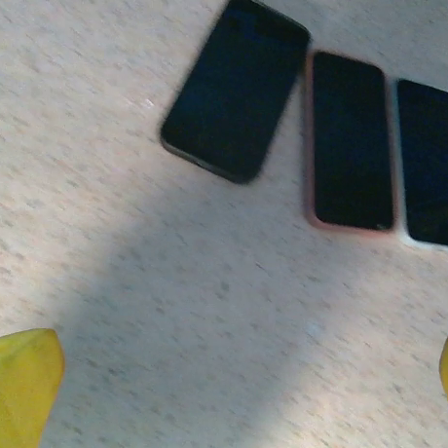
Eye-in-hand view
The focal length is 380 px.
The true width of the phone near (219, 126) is 7.0 cm.
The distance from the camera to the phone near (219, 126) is 25.8 cm.
